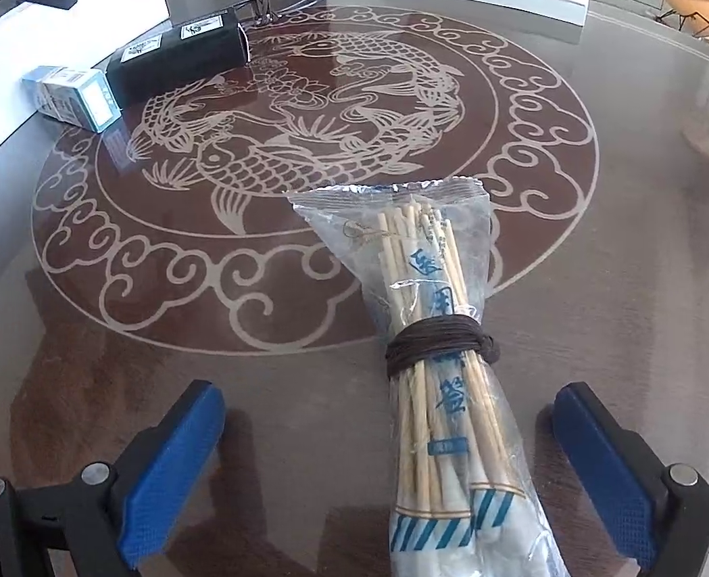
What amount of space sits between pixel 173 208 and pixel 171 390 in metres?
0.091

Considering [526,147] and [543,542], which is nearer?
[543,542]

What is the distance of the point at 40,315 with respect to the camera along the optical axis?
152mm

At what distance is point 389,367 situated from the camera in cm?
10.4

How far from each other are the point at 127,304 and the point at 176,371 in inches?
1.64

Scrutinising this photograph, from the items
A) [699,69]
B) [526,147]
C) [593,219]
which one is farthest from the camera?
[699,69]

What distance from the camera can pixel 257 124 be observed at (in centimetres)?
21.1

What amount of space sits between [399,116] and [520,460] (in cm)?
17.8

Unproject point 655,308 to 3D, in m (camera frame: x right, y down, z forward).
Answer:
(0.113, 0.009, 0.127)

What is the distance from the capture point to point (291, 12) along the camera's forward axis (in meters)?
0.325

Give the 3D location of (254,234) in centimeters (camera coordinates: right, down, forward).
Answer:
(-4.1, -2.2, 16.5)

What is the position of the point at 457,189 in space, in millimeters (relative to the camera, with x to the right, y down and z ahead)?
(36, -35, 139)

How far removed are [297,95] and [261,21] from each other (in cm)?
16.3

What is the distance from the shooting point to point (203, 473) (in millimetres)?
112

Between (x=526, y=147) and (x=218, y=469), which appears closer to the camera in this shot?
(x=218, y=469)

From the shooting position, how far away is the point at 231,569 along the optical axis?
0.096 m

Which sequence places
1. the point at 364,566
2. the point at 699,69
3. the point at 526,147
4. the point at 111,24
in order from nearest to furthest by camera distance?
1. the point at 364,566
2. the point at 526,147
3. the point at 699,69
4. the point at 111,24

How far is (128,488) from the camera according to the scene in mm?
69

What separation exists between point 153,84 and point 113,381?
0.707 feet

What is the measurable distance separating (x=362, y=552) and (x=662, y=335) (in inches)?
4.91

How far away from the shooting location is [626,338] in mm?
122

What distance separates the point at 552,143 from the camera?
184 millimetres
